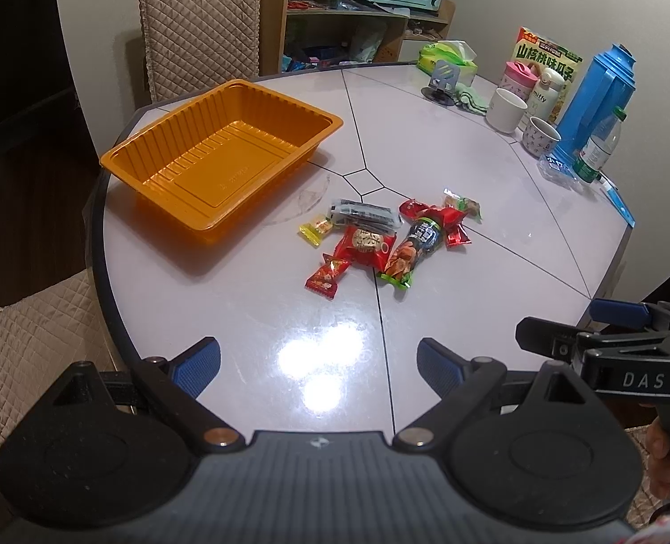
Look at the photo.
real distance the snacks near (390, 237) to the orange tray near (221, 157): 0.275 m
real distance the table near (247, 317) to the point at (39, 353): 0.616 m
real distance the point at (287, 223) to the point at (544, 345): 0.325 m
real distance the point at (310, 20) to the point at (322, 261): 1.466 m
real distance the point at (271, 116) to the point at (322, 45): 1.214 m
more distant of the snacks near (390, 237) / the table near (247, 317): the snacks
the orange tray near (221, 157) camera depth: 0.453 m
